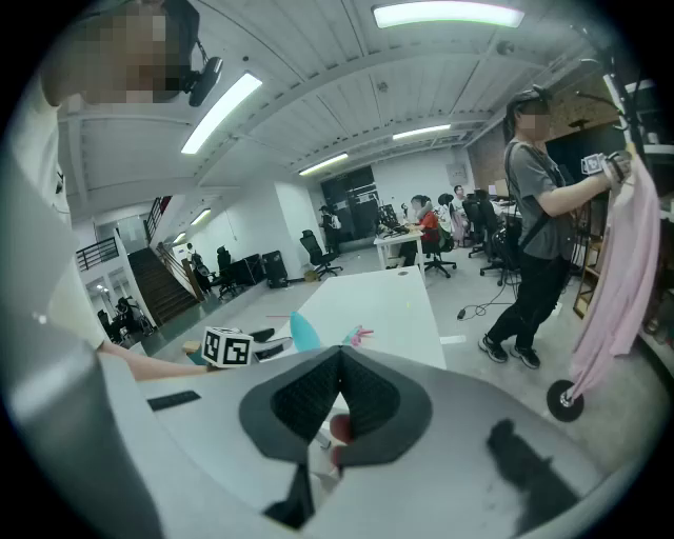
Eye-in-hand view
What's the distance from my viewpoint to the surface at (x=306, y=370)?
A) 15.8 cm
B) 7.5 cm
B)

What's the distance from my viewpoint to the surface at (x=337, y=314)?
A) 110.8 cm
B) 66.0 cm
B)

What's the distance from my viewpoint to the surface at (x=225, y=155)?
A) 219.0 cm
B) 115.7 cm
A)

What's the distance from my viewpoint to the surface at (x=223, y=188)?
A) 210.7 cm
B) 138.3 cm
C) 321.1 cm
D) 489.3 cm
C)

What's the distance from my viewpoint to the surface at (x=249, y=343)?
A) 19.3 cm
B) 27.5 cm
B)

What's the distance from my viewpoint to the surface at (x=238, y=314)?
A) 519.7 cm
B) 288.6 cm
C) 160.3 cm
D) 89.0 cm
B)

